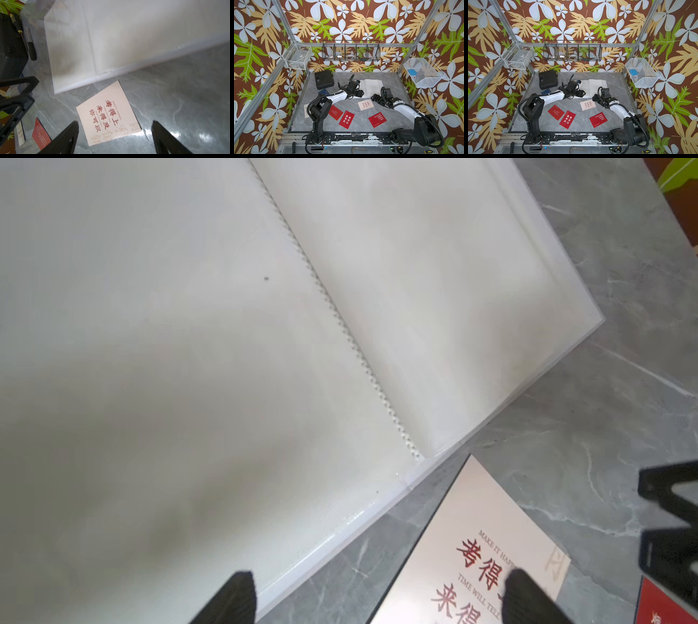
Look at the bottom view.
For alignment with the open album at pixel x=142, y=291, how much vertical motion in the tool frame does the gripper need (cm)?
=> up 5.0 cm
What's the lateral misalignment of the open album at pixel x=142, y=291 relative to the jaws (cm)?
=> left 10.7 cm
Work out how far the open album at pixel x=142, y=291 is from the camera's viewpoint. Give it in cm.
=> approximately 16.4 cm
